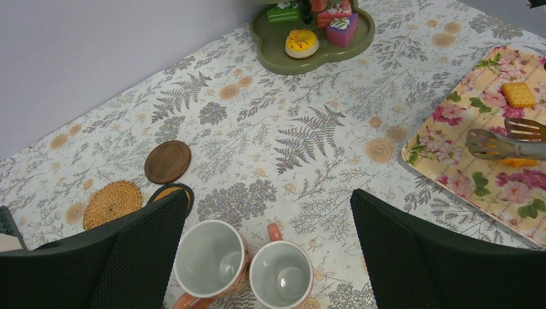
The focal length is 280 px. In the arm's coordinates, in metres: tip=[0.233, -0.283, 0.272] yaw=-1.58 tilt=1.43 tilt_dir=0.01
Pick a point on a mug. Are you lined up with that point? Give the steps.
Mug: at (281, 267)
Spot straight below the gripper: (302, 264)
Gap right in the image ≈ -0.030 m
Gap up in the image ≈ 0.004 m
Image right, in the arm's axes = (cos(yaw), sin(yaw)) = (cos(-1.58), sin(-1.58)) = (-0.009, -1.000)
Image up, in the arm's axes = (-sin(yaw), cos(yaw)) = (1.000, -0.009)
Move = gap right * image right + gap up * image up = -0.030 * (-0.009, -1.000) + 0.004 * (1.000, -0.009) = (0.004, 0.030) m
Target = tip + move = (0.233, -0.283) + (0.004, 0.030) = (0.237, -0.253) m
Distance to move = sqrt(0.004^2 + 0.030^2) = 0.030 m
Lined up (within 0.02 m)? 0.030 >= 0.02, so no
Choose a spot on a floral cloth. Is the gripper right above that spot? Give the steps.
Floral cloth: at (296, 138)
Spot straight below the gripper: (302, 264)
Gap right in the image ≈ -0.004 m
Gap up in the image ≈ 0.217 m
Image right, in the arm's axes = (cos(yaw), sin(yaw)) = (cos(-1.58), sin(-1.58)) = (-0.009, -1.000)
Image up, in the arm's axes = (-sin(yaw), cos(yaw)) = (1.000, -0.009)
Move = gap right * image right + gap up * image up = -0.004 * (-0.009, -1.000) + 0.217 * (1.000, -0.009) = (0.217, 0.002) m
Target = tip + move = (0.233, -0.283) + (0.217, 0.002) = (0.450, -0.281) m
Distance to move = sqrt(0.217^2 + 0.002^2) = 0.217 m
Lined up (within 0.02 m)? 0.217 >= 0.02, so no
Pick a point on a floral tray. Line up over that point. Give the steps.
Floral tray: at (503, 189)
Spot straight below the gripper: (302, 264)
Gap right in the image ≈ 0.269 m
Gap up in the image ≈ 0.093 m
Image right, in the arm's axes = (cos(yaw), sin(yaw)) = (cos(-1.58), sin(-1.58)) = (-0.009, -1.000)
Image up, in the arm's axes = (-sin(yaw), cos(yaw)) = (1.000, -0.009)
Move = gap right * image right + gap up * image up = 0.269 * (-0.009, -1.000) + 0.093 * (1.000, -0.009) = (0.091, -0.270) m
Target = tip + move = (0.233, -0.283) + (0.091, -0.270) = (0.324, -0.553) m
Distance to move = sqrt(0.091^2 + (-0.270)^2) = 0.285 m
Lined up before the move (within 0.02 m)? 0.285 >= 0.02, so no
